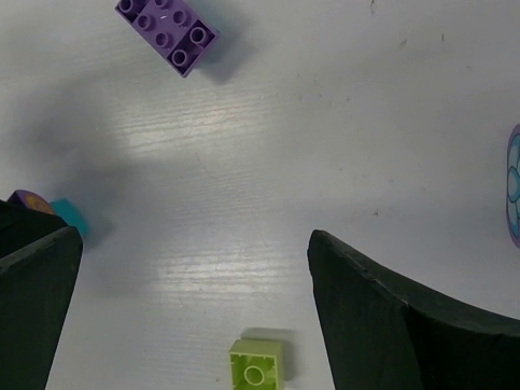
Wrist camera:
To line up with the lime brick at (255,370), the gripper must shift right.
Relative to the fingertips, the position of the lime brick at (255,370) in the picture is lower.
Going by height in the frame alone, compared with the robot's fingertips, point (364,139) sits higher.
